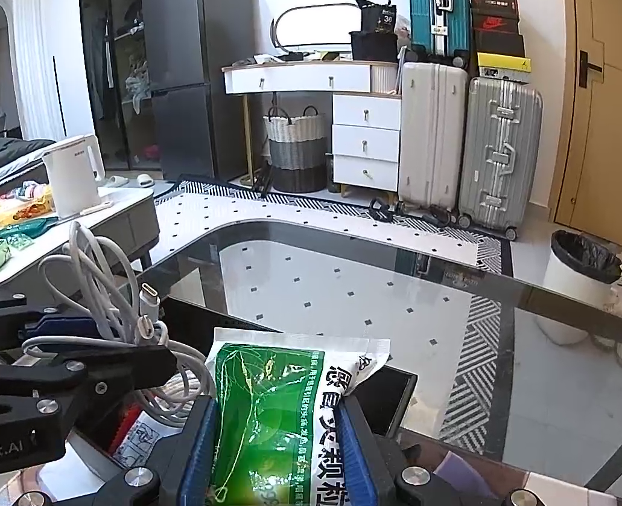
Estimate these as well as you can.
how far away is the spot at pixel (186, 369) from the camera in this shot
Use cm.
18.3 centimetres from the camera.
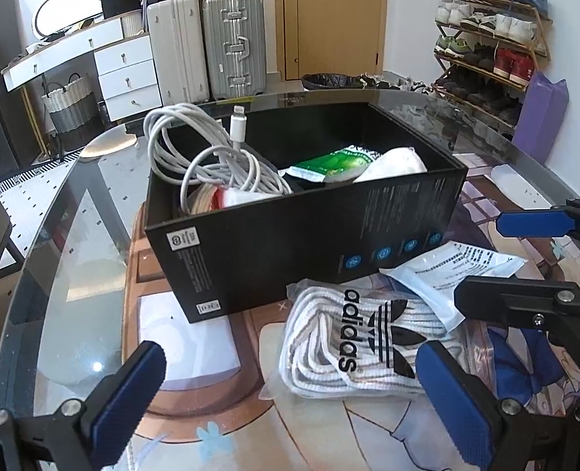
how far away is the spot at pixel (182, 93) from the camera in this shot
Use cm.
152.9 centimetres from the camera.
